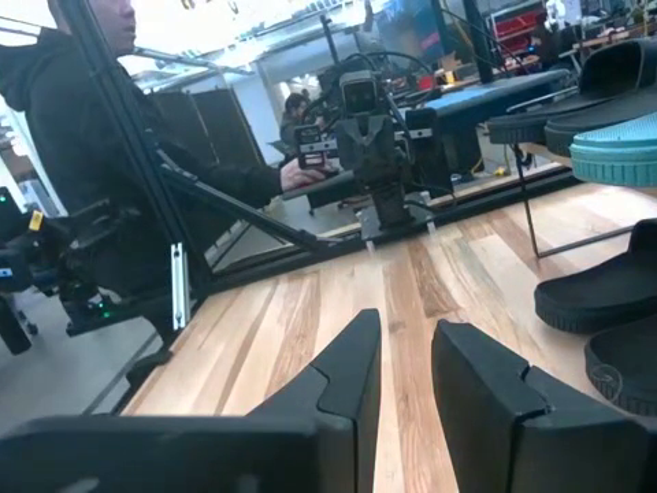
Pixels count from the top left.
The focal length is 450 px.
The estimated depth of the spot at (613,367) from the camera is 28 cm.
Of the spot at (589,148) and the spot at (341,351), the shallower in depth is the spot at (341,351).
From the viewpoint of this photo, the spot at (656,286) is 34 cm away.
